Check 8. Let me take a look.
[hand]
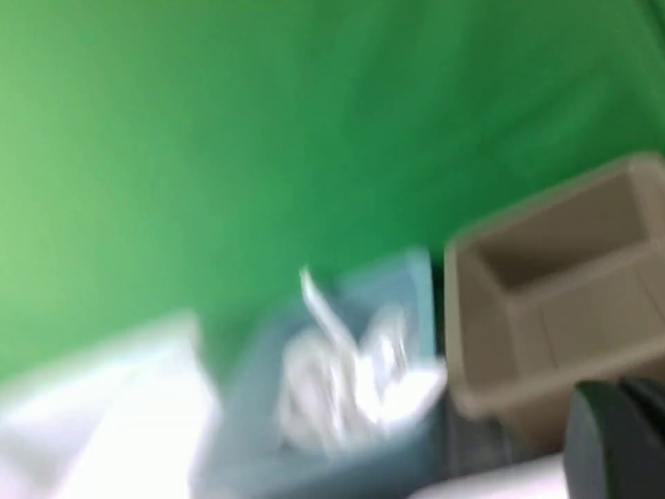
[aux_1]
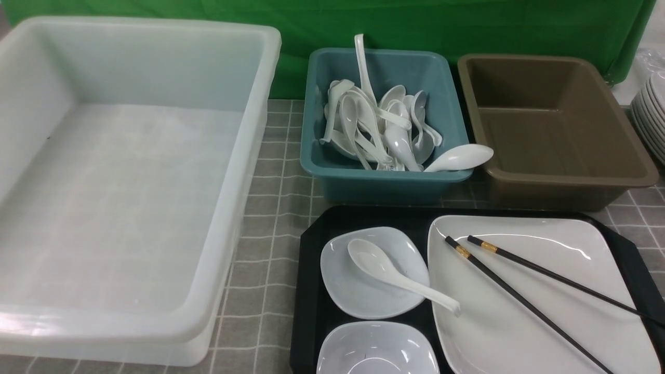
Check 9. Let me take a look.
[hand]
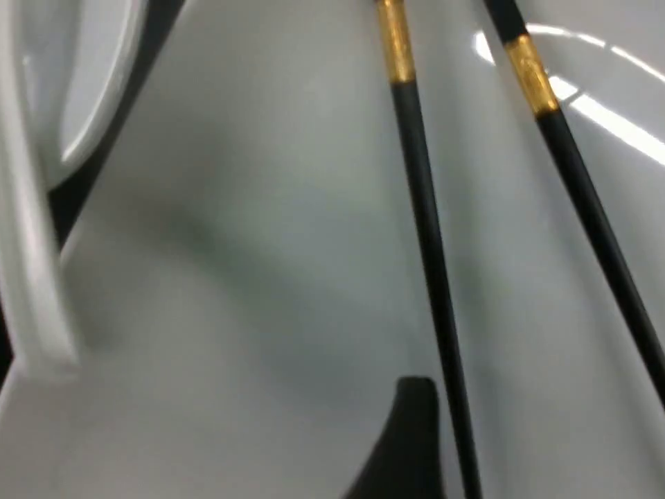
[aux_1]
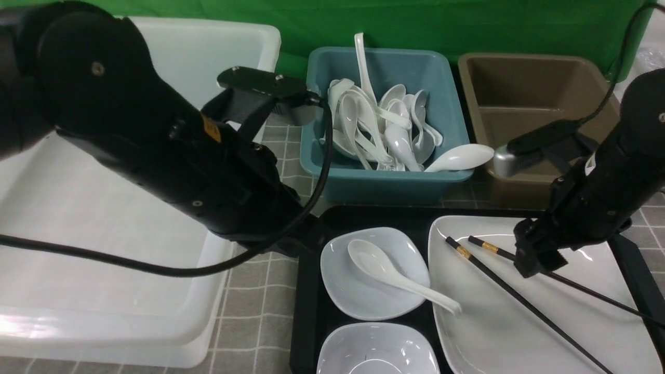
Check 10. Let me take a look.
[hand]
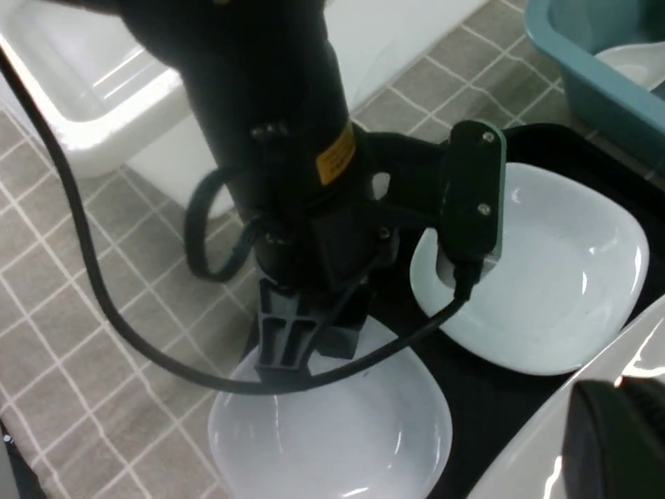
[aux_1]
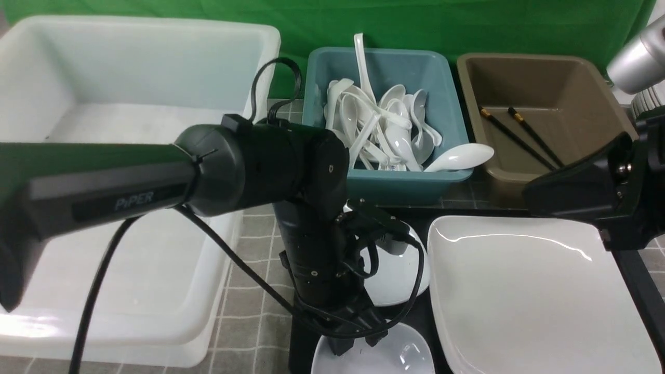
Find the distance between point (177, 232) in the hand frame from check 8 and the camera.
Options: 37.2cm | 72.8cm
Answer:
72.8cm
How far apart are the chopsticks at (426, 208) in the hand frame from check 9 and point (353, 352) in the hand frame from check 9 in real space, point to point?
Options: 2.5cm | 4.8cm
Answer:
4.8cm
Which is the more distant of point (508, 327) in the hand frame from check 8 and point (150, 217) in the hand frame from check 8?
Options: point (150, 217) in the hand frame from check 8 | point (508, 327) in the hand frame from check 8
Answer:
point (150, 217) in the hand frame from check 8
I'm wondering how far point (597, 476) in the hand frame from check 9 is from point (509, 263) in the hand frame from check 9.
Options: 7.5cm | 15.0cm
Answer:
7.5cm
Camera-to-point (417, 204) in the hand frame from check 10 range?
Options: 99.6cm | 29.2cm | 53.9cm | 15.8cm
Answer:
29.2cm
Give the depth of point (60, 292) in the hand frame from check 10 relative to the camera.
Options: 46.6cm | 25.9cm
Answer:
46.6cm
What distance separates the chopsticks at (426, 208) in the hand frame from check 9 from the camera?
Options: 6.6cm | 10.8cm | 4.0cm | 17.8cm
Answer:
17.8cm
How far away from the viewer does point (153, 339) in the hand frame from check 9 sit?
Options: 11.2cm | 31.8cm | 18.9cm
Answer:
18.9cm
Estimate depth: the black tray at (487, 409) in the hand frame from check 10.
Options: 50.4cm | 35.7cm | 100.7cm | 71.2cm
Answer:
35.7cm
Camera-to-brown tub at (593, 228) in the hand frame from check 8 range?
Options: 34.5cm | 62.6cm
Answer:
62.6cm
